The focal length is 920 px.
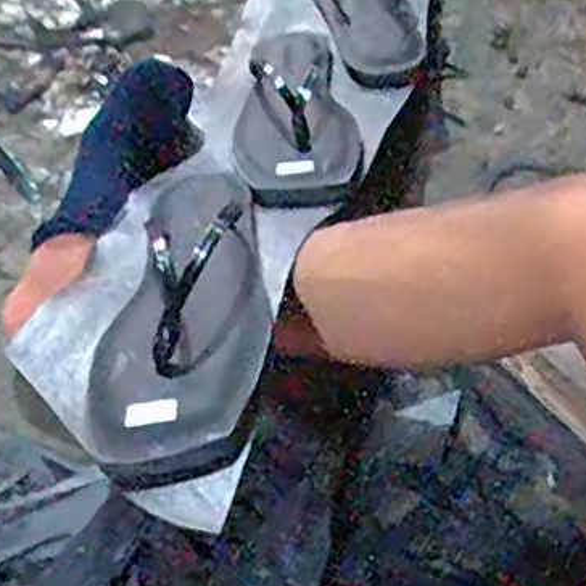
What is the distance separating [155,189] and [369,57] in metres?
0.230

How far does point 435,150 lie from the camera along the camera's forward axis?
74.0 cm

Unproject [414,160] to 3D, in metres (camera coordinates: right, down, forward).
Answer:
(0.097, -0.106, 0.729)

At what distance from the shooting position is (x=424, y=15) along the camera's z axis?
81.0 cm

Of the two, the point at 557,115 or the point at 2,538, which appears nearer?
the point at 2,538

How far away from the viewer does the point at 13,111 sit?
80.6cm

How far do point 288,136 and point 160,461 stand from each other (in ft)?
0.962

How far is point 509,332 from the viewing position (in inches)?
19.54

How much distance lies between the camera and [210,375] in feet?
1.496

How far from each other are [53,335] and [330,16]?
1.392 ft

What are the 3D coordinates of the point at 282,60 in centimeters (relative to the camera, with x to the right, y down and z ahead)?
(-0.8, -18.9, 74.4)

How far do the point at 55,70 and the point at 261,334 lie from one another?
46.8cm

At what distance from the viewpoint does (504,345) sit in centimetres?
50.2

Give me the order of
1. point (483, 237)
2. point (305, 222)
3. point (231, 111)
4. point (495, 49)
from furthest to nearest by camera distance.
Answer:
point (495, 49) → point (231, 111) → point (305, 222) → point (483, 237)

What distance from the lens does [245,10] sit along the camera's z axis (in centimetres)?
86.3

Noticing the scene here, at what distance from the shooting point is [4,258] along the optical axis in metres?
0.713

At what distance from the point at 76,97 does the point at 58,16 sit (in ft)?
0.378

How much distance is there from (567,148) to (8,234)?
0.458m

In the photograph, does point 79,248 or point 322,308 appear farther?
point 79,248

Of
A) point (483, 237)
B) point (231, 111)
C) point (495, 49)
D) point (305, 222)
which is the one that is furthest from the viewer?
point (495, 49)

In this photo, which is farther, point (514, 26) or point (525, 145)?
point (514, 26)

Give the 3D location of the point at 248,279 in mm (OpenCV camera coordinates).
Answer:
(-25, -8, 516)

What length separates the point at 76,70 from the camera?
2.732 feet
